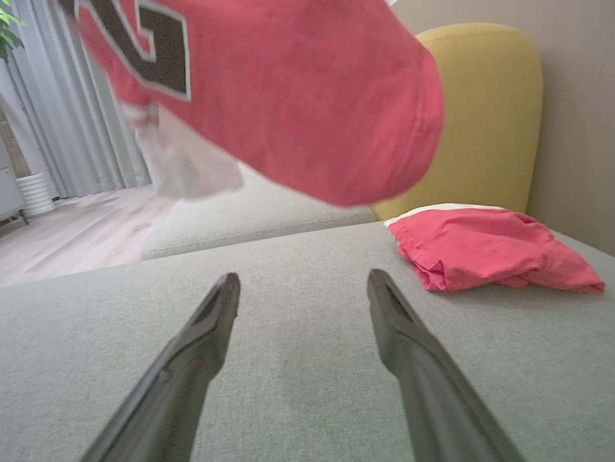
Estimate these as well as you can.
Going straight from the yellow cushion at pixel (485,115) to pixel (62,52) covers 13.9 ft.
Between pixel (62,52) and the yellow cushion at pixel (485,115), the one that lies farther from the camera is pixel (62,52).
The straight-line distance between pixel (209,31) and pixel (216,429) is 0.8 ft.
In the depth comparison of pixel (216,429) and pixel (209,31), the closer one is pixel (209,31).
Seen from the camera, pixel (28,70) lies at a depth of 10.6 ft.
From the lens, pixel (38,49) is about 10.5 ft away.
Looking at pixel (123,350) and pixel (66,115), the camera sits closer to pixel (123,350).
